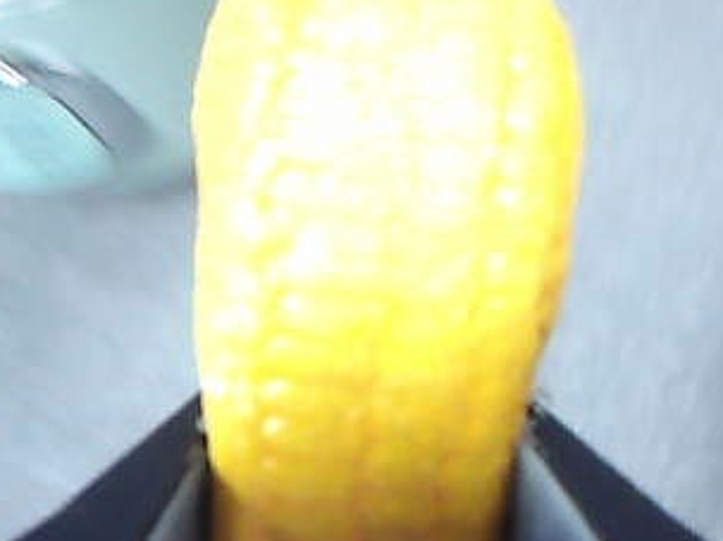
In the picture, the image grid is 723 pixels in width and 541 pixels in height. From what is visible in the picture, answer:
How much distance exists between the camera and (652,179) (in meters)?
0.358

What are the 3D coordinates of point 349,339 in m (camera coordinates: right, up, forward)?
(-0.001, -0.006, 0.099)

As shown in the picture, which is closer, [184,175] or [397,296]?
[397,296]

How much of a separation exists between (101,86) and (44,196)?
11.0 centimetres

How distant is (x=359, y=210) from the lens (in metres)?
0.097

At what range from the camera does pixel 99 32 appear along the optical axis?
27.1cm

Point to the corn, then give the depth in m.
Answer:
(375,284), 0.098 m

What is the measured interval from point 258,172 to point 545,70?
2.9 cm

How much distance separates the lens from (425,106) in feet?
0.322

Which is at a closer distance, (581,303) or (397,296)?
(397,296)

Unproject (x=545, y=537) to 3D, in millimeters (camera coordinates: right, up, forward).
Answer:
(18, -26, 108)

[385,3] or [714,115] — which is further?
[714,115]

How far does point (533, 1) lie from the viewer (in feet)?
0.342

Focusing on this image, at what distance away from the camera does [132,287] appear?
14.84 inches

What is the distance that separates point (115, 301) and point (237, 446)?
0.281 meters

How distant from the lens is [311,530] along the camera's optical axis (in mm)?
106

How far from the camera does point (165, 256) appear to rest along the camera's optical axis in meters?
0.378

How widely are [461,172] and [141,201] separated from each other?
30.0cm
